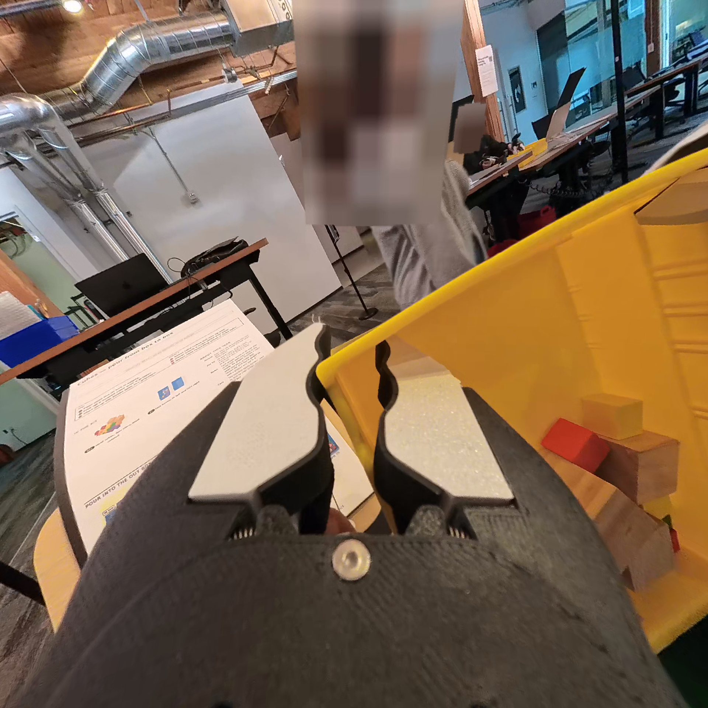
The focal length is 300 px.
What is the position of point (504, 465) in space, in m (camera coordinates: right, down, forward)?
(0.035, 0.026, 0.068)

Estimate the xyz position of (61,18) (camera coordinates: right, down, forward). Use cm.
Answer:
(-248.6, -284.9, 252.3)

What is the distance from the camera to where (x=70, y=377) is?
1.25 meters

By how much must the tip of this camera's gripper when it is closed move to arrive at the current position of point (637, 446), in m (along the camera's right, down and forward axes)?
(0.187, 0.071, 0.054)

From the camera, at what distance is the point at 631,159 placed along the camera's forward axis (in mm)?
4086

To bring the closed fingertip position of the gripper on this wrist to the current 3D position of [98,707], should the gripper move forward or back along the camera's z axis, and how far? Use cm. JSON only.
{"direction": "back", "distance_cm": 10.7}

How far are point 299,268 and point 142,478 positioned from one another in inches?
191.05

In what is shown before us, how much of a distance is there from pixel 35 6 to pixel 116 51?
1.544 ft

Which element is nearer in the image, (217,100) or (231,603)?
(231,603)

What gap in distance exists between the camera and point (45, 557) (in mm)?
310

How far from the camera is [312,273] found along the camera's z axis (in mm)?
4785

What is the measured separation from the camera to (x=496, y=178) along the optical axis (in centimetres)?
236.5

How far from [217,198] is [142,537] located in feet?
15.69

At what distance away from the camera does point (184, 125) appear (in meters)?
3.67

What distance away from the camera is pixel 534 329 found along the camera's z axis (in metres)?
0.22

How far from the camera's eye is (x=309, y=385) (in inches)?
3.68

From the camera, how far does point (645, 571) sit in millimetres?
188

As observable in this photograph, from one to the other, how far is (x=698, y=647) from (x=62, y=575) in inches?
22.10

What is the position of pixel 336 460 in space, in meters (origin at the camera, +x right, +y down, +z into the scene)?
(-0.021, 0.129, 0.361)

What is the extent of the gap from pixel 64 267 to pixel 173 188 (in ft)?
5.14

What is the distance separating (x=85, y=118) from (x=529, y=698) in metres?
3.91

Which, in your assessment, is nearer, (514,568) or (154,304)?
(514,568)

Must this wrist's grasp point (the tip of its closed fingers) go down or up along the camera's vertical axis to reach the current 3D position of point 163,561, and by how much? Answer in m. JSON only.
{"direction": "down", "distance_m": 0.047}

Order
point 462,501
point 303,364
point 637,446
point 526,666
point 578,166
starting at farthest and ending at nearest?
1. point 578,166
2. point 637,446
3. point 303,364
4. point 462,501
5. point 526,666

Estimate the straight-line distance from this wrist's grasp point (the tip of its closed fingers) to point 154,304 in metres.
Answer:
1.48

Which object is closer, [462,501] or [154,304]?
[462,501]

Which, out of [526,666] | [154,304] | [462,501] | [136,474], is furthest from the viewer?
[154,304]
